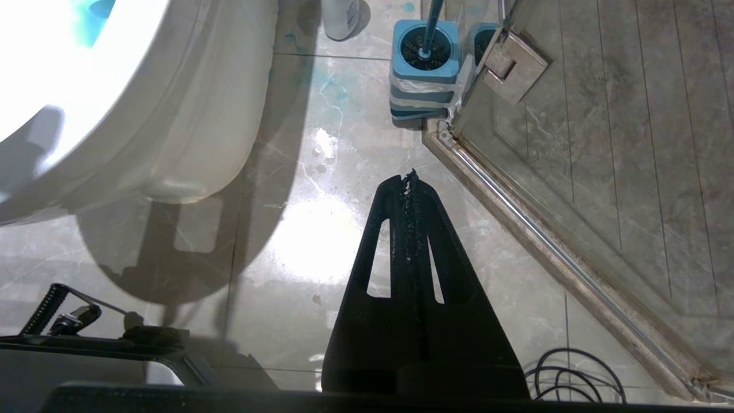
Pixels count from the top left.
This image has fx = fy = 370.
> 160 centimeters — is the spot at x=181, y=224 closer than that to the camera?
Yes
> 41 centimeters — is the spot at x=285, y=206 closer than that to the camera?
No
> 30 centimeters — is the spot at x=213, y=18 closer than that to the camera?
No
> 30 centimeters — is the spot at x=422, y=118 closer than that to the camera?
No
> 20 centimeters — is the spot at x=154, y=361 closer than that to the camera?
No
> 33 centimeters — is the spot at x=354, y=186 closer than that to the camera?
No
